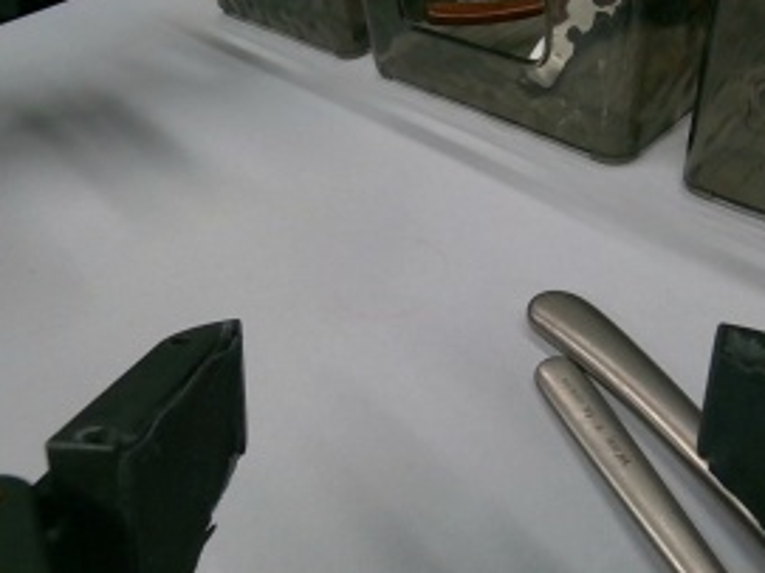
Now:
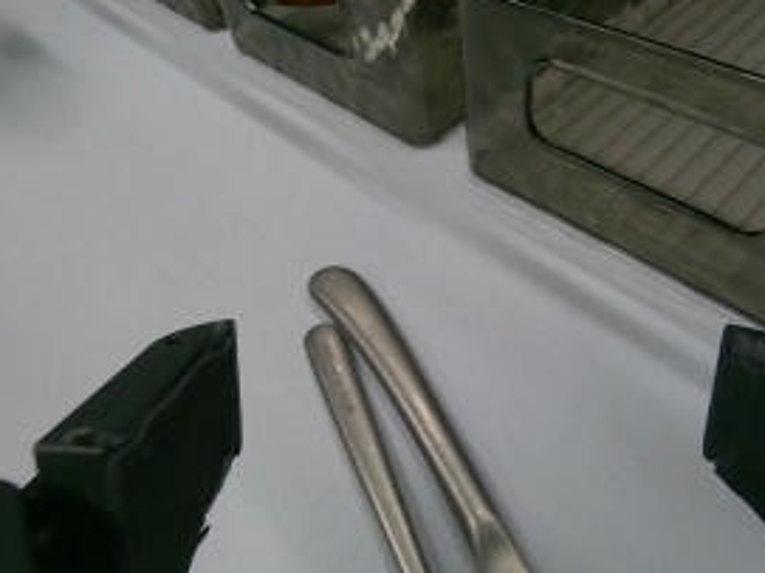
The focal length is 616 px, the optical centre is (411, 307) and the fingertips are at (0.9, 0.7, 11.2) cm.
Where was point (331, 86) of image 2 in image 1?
[501, 102]
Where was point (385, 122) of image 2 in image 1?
[572, 138]
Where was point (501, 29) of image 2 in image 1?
out of view
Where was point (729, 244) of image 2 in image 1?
out of view
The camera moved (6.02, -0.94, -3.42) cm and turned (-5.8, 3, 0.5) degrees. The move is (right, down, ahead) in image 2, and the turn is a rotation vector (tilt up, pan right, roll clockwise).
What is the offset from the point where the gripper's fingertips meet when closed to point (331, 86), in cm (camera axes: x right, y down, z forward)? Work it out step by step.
In image 1: (501, 102)
Lens distortion: small
Corrected for the turn = (501, 102) rotated by (5.8, -3, -0.5) degrees = (469, 31)
Shift in x = 469 - 331 = 138 px
Pixels from centre = 469 - 411 = 58 px
Depth = (focal length · move right - pixels from centre · move ahead) / shift = (616 · 6.02 - 58 · (-3.42)) / 138 = (3708.32 - (-198.36)) / 138 = 3906.68 / 138 = 28.3 cm
Right of the camera = (x - centre x) · depth / focal length = (331 - 411) · 28.3 / 616 = -3.7 cm
Down from the camera = (y - centre y) · depth / focal length = (86 - 307) · 28.3 / 616 = -10.2 cm
Offset = (right, down, depth) - fingertips = (-3.7, -10.2, 28.3) - (0.9, 0.7, 11.2) = (-4.6, -10.9, 17.1) cm
Between the fingers? no
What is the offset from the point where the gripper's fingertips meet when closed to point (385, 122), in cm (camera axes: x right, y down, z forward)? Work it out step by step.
In image 1: (572, 138)
Lens distortion: small
Corrected for the turn = (572, 138) rotated by (5.8, -3, -0.5) degrees = (541, 70)
Shift in x = 541 - 385 = 156 px
Pixels from centre = 541 - 411 = 130 px
Depth = (focal length · move right - pixels from centre · move ahead) / shift = (616 · 6.02 - 130 · (-3.42)) / 156 = (3708.32 - (-444.6)) / 156 = 4152.92 / 156 = 26.6 cm
Right of the camera = (x - centre x) · depth / focal length = (385 - 411) · 26.6 / 616 = -1.1 cm
Down from the camera = (y - centre y) · depth / focal length = (122 - 307) · 26.6 / 616 = -8.0 cm
Offset = (right, down, depth) - fingertips = (-1.1, -8.0, 26.6) - (0.9, 0.7, 11.2) = (-2.0, -8.7, 15.4) cm
Between the fingers? no
